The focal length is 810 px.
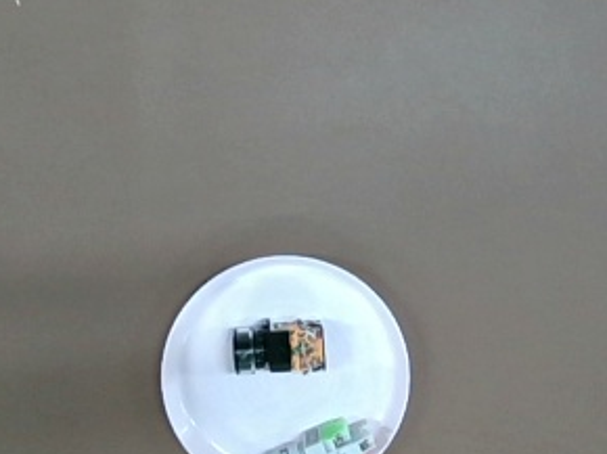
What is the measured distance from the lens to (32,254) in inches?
23.96

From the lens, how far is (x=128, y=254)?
1.999ft

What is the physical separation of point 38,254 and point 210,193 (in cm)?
13.7

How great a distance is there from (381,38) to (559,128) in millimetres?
149

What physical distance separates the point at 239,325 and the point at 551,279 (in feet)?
0.78

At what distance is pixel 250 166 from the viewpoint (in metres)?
0.60

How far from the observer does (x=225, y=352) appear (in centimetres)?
61.3

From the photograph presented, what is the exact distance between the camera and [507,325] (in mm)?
614

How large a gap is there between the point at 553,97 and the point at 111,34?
1.080 ft

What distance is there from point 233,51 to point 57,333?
25.0 centimetres

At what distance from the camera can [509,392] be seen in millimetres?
620

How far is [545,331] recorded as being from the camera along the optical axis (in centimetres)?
61.5

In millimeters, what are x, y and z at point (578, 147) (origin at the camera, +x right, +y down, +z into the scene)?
(205, -60, 602)

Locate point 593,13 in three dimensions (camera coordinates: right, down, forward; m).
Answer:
(0.214, -0.158, 0.592)

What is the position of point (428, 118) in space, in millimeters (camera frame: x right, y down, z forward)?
(92, -81, 599)

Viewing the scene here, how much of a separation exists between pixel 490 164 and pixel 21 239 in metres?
0.35

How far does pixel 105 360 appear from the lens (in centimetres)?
61.7

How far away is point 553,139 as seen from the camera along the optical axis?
601 millimetres
